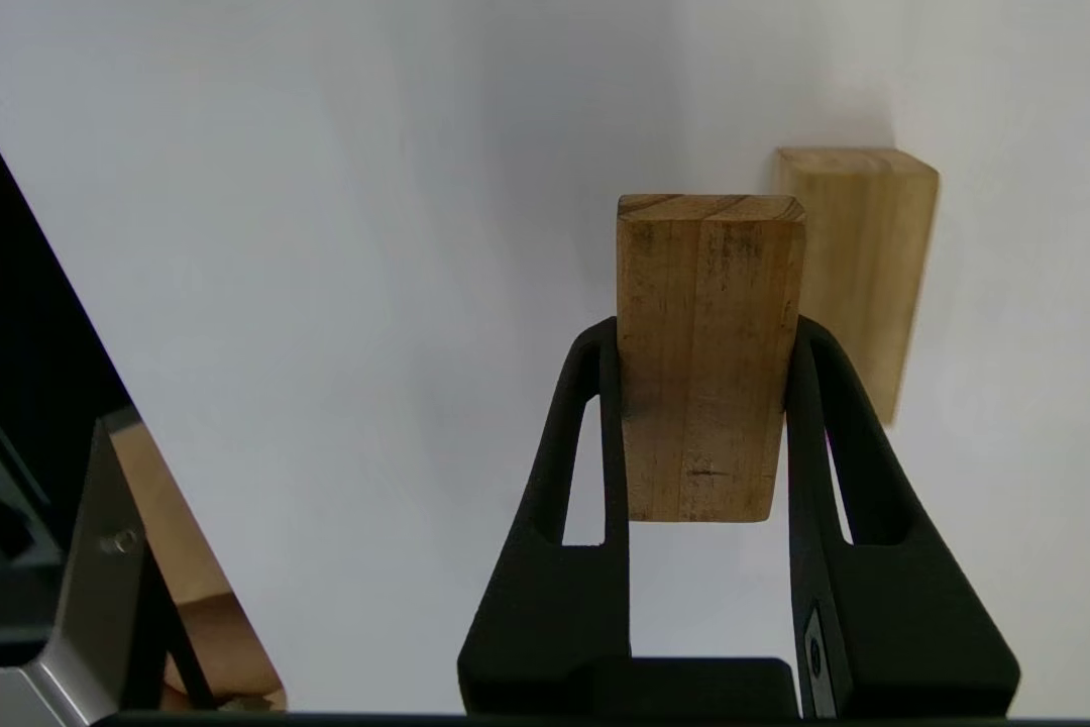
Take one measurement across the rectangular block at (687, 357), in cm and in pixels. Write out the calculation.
Physical span: about 3.1 cm
Opposite edges: (618, 357), (789, 359)
Span in the image = sqrt((789 - 618)^2 + (359 - 357)^2) = 171 px
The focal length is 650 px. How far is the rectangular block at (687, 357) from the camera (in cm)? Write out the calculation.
Depth = focal length * physical span / span in the image = 650 * 3.1 / 171 = 11.8 cm
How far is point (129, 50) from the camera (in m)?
0.172
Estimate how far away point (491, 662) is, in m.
0.067
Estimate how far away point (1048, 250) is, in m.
0.195
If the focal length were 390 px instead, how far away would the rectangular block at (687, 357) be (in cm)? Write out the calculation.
Depth = focal length * physical span / span in the image = 390 * 3.1 / 171 = 7.1 cm
